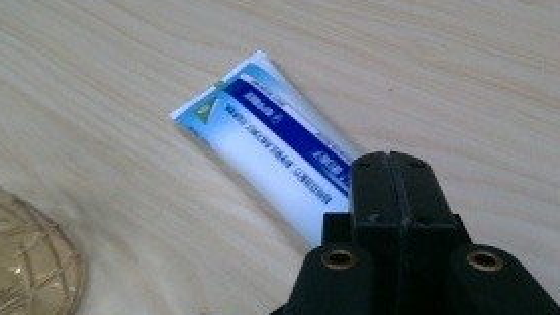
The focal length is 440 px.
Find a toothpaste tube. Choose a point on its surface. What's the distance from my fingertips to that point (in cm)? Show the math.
Where the fingertips would meet: pixel (377, 181), depth ≈ 11.2 cm
Toothpaste tube: pixel (255, 120), depth ≈ 19.6 cm
Ahead = object depth - fingertip depth = 19.6 - 11.2 = 8.4 cm
Right of the fingertips ≈ -4.8 cm
Down from the fingertips ≈ -2.2 cm
Distance = sqrt(ahead^2 + right^2 + down^2) = sqrt(8.4^2 + (-4.8)^2 + (-2.2)^2) = 9.9 cm
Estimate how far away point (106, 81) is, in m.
0.248
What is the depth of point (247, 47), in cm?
25.2
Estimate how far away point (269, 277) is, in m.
0.180
